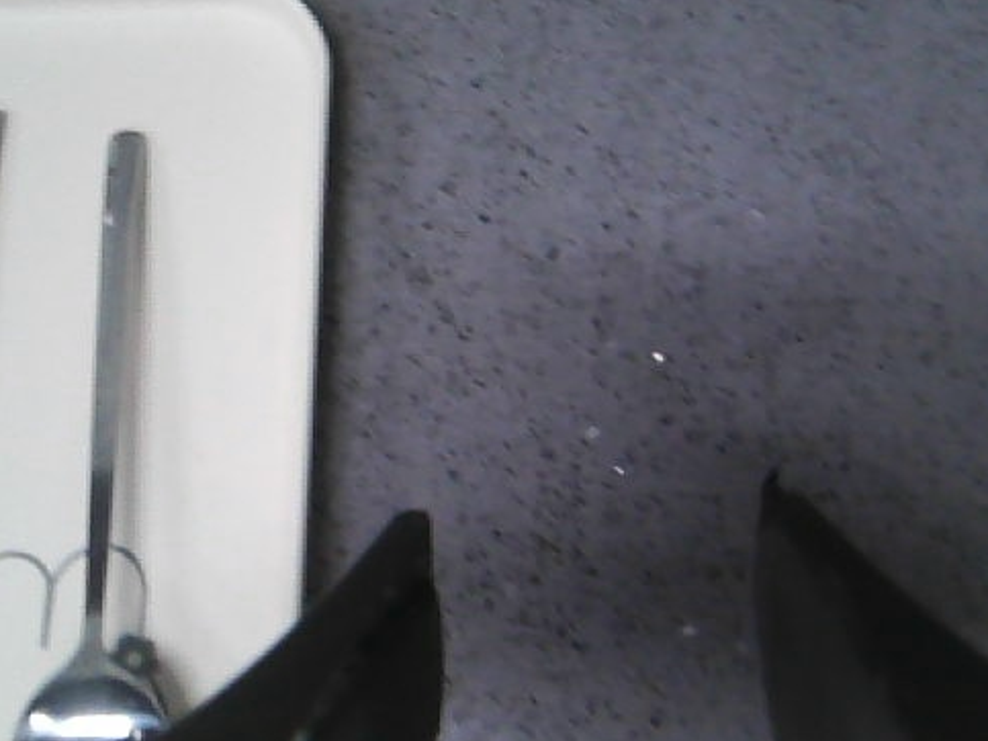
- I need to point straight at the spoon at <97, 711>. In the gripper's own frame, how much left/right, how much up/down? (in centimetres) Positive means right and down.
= [-11.2, 9.6]
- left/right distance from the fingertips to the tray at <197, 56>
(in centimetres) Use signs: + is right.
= -11.1
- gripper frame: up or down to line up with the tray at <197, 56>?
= up
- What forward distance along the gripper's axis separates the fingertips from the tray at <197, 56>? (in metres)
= 0.191
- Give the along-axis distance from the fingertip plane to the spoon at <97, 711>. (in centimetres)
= 8.3
